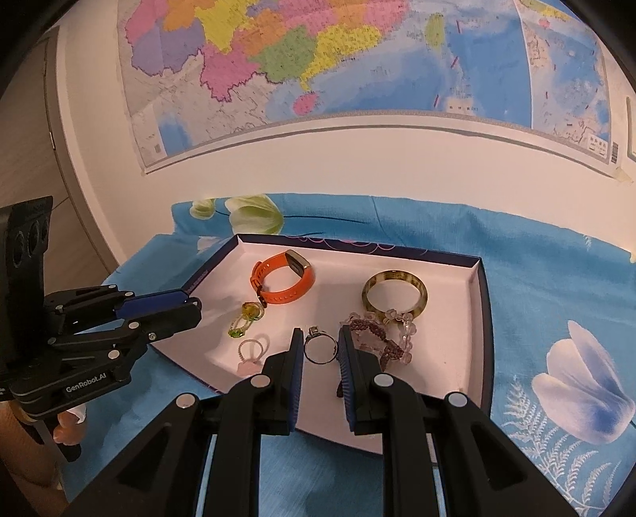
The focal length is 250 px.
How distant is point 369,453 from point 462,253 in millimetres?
251

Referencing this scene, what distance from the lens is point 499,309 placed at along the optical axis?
0.608 feet

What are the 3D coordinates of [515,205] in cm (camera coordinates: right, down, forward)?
(24.3, -8.6, 22.0)

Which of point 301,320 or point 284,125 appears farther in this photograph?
point 284,125

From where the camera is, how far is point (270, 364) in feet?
0.30

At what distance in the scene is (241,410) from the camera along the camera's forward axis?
62mm

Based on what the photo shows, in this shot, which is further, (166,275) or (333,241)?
(166,275)

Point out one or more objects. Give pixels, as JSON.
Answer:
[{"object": "silver ring", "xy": [319, 350]}]

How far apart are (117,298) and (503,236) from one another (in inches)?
15.36

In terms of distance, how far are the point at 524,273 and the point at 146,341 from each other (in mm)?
370

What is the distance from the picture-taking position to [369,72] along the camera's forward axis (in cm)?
20.2

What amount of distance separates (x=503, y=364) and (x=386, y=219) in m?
0.21

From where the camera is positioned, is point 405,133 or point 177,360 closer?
point 177,360

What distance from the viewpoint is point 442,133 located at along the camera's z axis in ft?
0.71

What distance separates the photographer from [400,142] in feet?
0.81

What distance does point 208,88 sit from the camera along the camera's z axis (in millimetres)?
281

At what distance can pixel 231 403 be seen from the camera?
65 mm

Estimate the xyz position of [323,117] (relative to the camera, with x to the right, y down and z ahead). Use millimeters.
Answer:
(5, -200, 262)
